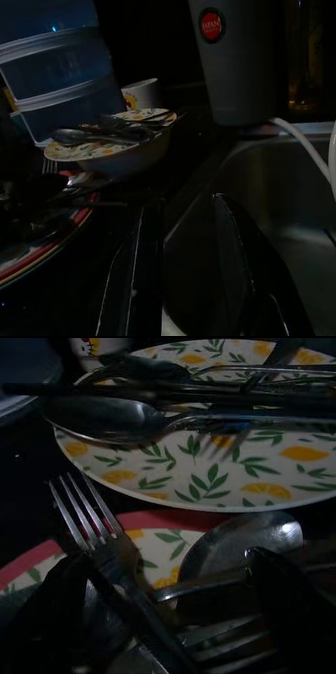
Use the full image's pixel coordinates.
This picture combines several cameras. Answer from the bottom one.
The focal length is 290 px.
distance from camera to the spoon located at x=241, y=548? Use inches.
5.3

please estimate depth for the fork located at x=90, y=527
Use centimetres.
15.1

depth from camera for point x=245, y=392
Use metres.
0.170

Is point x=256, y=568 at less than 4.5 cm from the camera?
Nope

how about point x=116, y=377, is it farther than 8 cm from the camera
Yep

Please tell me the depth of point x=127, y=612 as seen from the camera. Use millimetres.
104

